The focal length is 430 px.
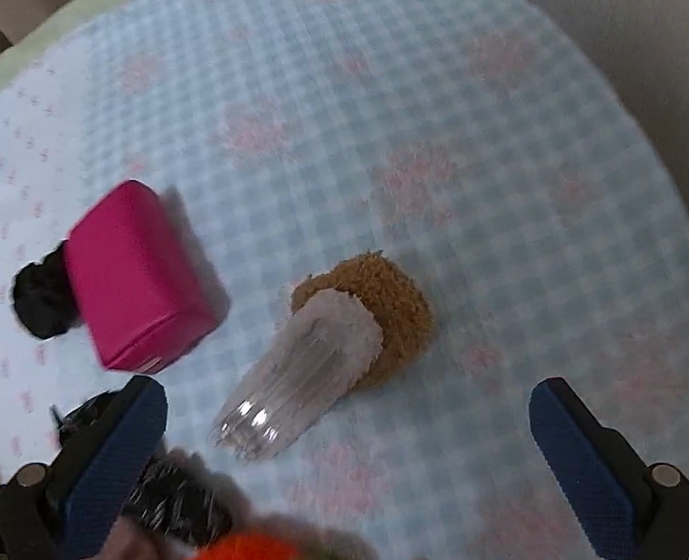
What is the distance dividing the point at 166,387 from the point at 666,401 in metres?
0.27

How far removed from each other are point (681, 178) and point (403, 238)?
13.14 inches

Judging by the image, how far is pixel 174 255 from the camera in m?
0.22

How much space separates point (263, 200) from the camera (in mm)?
247

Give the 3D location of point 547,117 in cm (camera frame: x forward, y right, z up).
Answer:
(22.1, 12.0, 9.4)

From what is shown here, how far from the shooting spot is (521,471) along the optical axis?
178mm

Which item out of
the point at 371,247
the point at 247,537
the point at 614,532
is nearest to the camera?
the point at 614,532

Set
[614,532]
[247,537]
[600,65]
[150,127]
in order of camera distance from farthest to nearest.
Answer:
[600,65], [150,127], [247,537], [614,532]

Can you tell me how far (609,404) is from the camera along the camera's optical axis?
0.17 m

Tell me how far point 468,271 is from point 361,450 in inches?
4.04

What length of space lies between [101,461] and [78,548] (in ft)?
0.07

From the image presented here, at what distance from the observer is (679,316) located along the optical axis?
0.17 m

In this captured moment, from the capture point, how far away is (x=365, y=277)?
170 millimetres

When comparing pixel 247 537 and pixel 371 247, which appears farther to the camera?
pixel 371 247

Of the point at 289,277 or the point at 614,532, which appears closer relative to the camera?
the point at 614,532

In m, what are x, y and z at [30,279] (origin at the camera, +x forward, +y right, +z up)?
(0.245, -0.221, -0.003)

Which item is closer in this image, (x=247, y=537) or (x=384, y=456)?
(x=247, y=537)

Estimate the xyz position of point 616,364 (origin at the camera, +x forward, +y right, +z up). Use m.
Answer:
(0.179, 0.134, -0.043)

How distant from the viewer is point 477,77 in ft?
0.79

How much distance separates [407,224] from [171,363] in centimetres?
15.4

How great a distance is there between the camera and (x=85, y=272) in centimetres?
21.8

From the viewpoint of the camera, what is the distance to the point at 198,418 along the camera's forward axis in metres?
0.22

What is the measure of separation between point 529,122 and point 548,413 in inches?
7.45
